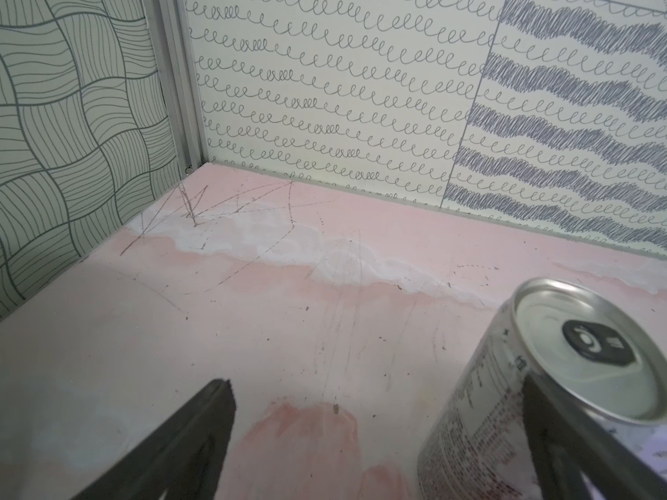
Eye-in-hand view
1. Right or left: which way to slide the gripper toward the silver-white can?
right
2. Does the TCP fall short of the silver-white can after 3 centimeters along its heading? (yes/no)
no
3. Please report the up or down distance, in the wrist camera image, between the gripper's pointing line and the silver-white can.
up 0.6 centimeters
